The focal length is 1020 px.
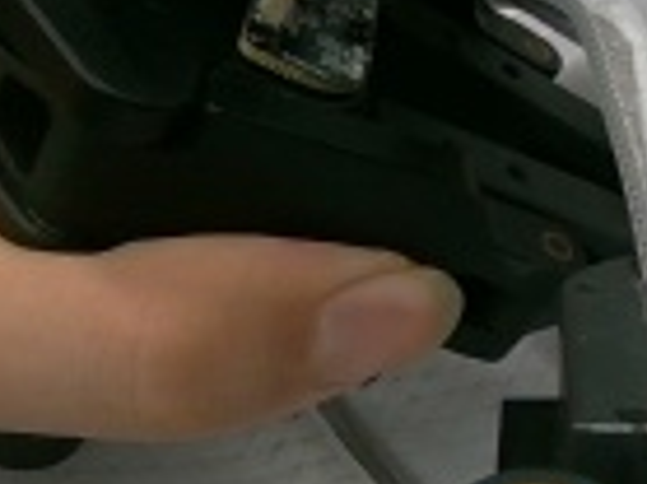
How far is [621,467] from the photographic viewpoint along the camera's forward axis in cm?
9.0

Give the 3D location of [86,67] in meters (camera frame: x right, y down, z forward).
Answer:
(-0.018, -0.014, 0.086)

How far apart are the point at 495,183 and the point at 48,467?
11.6 centimetres

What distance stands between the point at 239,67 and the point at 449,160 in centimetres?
2.5

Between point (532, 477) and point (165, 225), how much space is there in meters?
0.040

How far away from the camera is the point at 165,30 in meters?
0.092

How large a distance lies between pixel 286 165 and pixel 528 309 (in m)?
0.043

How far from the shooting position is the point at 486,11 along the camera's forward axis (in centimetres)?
16.5

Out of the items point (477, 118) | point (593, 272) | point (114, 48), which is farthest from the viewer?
point (477, 118)

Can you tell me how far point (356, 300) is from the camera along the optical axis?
0.098 meters

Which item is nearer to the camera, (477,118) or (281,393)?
(281,393)

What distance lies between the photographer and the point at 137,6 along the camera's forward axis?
0.302ft

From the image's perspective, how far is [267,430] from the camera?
7.92 inches

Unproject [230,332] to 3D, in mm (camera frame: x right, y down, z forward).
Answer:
(-8, 8, 95)

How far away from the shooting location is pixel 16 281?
0.319 ft

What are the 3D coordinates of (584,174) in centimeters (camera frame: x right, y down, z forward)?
(4.1, -1.1, 15.8)

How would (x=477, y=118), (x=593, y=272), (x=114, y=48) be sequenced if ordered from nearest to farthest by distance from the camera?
(x=114, y=48)
(x=593, y=272)
(x=477, y=118)

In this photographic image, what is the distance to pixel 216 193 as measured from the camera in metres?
0.096

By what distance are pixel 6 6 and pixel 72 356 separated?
0.098ft

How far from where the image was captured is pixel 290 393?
0.100m
